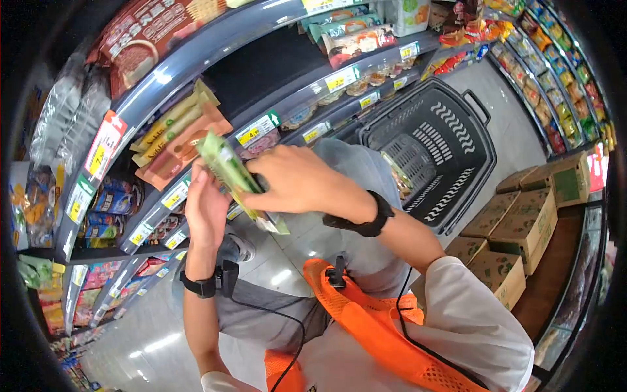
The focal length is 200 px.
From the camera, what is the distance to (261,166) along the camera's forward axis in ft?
0.807

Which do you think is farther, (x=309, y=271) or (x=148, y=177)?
(x=309, y=271)

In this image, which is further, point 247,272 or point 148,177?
point 247,272

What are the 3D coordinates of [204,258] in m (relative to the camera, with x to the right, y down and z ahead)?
(-0.164, 0.092, 0.251)

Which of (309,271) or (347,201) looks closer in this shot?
(347,201)

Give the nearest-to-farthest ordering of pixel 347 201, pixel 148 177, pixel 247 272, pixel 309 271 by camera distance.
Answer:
pixel 347 201, pixel 148 177, pixel 309 271, pixel 247 272

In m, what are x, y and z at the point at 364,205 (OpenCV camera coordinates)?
(0.060, 0.013, 0.246)

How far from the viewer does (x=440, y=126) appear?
660 millimetres

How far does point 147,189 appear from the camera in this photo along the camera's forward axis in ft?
1.075

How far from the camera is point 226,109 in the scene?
1.169ft

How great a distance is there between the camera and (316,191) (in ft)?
0.775

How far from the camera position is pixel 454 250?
0.719 metres

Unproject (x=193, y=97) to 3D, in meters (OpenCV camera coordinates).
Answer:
(-0.230, -0.183, 0.292)

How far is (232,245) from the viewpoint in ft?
2.094

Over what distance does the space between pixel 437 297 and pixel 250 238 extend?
754mm

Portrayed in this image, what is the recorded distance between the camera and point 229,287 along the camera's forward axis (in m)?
0.305

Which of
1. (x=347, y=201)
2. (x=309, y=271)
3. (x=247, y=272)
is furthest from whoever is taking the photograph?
(x=247, y=272)

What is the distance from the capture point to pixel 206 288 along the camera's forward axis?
260 millimetres

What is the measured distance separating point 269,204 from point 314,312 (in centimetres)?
35.5

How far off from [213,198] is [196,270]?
0.117 metres

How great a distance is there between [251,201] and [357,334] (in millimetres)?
266

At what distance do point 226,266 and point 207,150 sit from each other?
0.639 ft

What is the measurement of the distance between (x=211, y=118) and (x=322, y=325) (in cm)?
50.0
